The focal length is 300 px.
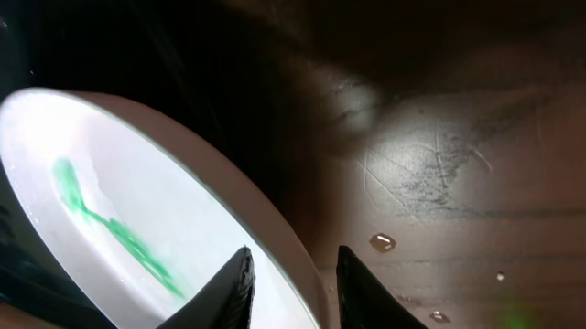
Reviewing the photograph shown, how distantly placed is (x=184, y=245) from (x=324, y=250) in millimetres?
72

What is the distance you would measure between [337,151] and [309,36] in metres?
0.04

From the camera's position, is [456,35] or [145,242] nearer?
[456,35]

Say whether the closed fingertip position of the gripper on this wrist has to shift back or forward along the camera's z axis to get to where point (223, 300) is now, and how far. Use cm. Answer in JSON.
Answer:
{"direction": "back", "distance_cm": 3.2}

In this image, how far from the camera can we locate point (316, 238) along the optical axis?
142 mm

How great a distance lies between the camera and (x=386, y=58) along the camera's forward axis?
0.09 m

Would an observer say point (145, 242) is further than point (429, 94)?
Yes

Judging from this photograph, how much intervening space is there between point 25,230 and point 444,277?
0.929 feet

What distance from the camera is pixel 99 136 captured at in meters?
0.13

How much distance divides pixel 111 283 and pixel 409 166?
0.18 meters

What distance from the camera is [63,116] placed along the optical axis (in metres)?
0.13

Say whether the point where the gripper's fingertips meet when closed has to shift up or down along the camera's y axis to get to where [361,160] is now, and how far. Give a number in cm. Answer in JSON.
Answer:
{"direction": "up", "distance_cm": 3.6}

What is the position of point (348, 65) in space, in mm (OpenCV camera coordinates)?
(19, -32, 96)

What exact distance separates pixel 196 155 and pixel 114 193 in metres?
0.10

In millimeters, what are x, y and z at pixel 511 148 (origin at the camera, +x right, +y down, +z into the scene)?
(72, -5, 95)

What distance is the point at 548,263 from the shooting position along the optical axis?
0.379 feet

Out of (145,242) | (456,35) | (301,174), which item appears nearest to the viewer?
(456,35)

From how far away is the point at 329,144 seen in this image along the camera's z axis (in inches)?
4.48

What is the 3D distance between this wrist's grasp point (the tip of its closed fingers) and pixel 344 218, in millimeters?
45

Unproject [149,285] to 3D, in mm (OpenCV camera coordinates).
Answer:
(-87, 76, 182)

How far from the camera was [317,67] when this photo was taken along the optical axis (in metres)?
0.10

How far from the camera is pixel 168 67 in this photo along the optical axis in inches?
4.51

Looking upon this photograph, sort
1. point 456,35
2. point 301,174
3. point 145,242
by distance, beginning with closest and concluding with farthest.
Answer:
1. point 456,35
2. point 301,174
3. point 145,242

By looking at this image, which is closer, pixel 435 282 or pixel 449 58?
pixel 449 58

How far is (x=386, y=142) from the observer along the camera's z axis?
10.7 cm

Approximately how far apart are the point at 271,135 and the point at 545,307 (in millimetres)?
140

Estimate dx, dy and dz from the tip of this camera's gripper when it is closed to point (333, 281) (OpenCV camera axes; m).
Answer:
(0.023, 0.029, 0.063)
